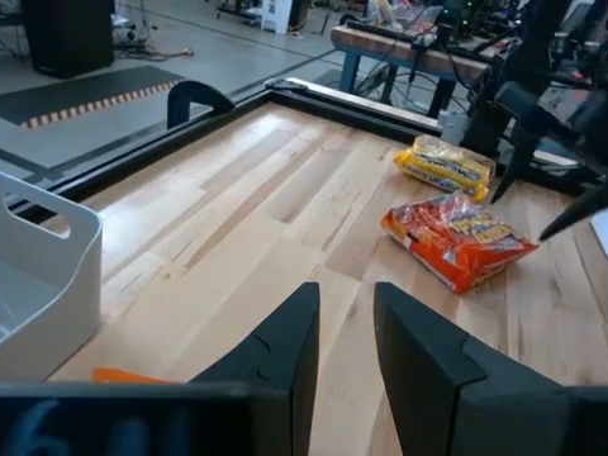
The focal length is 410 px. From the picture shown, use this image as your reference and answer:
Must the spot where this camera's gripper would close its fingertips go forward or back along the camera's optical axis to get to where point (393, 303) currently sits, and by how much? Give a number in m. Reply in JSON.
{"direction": "back", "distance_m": 0.019}

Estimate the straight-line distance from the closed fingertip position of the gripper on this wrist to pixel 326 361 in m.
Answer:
0.198

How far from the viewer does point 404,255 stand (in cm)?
41.6

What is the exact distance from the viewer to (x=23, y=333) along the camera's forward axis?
21.4 centimetres

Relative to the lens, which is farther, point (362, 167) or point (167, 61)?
point (167, 61)

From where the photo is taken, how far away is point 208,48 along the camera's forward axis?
4602 millimetres

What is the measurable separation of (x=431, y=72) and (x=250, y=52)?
3.617 m

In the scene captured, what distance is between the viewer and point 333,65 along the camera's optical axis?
4.991 meters

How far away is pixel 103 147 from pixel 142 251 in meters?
2.344

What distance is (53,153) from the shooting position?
7.398 feet

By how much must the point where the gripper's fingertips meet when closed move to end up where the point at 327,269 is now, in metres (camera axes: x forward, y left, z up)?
(0.269, -0.009, -0.018)

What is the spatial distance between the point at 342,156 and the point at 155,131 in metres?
2.405

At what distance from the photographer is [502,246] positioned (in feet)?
1.283

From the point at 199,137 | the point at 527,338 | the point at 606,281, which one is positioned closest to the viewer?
the point at 527,338

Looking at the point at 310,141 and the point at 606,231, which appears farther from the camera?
the point at 310,141

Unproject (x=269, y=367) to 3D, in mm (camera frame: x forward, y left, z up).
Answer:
(62, 5, -21)

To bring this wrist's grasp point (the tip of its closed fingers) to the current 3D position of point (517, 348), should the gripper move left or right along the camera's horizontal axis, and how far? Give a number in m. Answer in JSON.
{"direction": "right", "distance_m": 0.164}

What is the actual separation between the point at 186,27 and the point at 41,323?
227.66 inches

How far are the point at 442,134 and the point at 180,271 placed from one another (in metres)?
0.515

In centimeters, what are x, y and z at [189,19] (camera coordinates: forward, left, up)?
(545.7, 151.3, 275.5)

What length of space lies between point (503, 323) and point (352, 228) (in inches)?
6.81

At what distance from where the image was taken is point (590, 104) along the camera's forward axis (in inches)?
13.13

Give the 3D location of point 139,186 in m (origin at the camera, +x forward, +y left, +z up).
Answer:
(0.441, 0.174, 0.044)

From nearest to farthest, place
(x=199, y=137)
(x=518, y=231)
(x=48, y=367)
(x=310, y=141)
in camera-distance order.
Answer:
1. (x=48, y=367)
2. (x=518, y=231)
3. (x=199, y=137)
4. (x=310, y=141)

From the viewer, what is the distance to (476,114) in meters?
0.631

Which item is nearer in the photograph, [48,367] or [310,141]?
[48,367]

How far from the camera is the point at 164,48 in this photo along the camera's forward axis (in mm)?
4278
